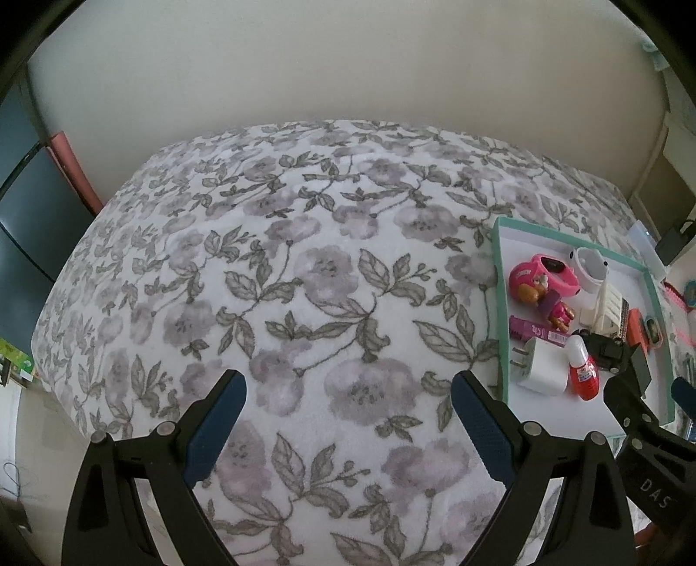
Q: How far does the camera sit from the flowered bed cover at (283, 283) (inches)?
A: 10.7 inches
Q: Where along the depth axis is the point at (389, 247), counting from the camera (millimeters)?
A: 283 millimeters
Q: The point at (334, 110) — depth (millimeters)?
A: 475 millimeters
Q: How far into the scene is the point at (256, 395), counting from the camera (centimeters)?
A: 21.5 centimeters
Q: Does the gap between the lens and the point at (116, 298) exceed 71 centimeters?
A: no
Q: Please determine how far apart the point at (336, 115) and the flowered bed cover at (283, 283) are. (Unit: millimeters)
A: 442 millimeters
